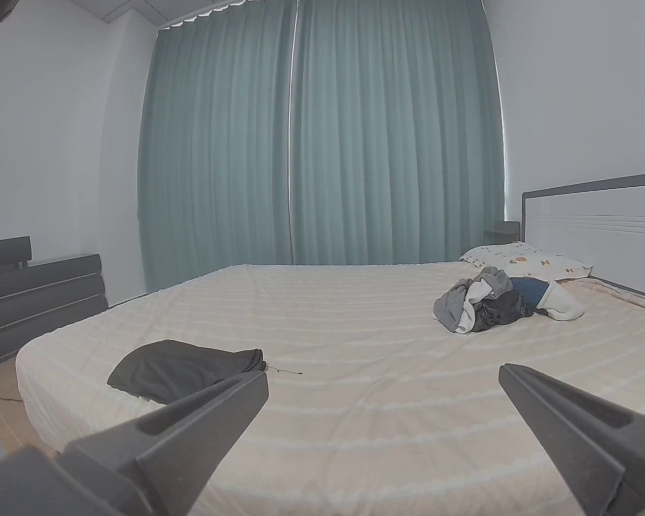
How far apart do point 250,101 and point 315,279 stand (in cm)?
163.4

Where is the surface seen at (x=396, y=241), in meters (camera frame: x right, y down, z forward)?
(0.554, -0.126, 1.861)

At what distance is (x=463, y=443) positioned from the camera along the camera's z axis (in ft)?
0.86

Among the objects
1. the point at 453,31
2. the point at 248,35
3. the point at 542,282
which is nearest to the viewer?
the point at 542,282

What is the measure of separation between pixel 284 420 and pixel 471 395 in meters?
0.31

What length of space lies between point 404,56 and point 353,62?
41.8 centimetres

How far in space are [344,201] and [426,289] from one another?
1.10 m

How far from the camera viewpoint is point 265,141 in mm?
1944

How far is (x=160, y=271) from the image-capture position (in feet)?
7.77

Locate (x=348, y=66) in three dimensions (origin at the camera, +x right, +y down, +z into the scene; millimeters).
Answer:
(146, -1507, 1710)

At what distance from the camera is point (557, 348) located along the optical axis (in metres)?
0.40

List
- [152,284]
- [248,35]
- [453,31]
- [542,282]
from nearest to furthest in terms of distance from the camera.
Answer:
[542,282]
[453,31]
[248,35]
[152,284]

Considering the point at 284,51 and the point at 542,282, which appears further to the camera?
the point at 284,51

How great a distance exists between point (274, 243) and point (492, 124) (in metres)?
1.98

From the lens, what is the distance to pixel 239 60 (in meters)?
1.88

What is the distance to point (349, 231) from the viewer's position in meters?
1.93

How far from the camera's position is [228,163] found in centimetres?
204.3

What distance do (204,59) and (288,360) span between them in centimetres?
270.3

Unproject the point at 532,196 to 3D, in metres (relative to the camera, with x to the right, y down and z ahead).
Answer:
(1.270, -0.374, 1.196)

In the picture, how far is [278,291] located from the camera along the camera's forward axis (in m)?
1.12

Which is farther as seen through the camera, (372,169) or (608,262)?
(372,169)

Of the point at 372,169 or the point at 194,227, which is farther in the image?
the point at 194,227

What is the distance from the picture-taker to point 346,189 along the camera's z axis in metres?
1.88
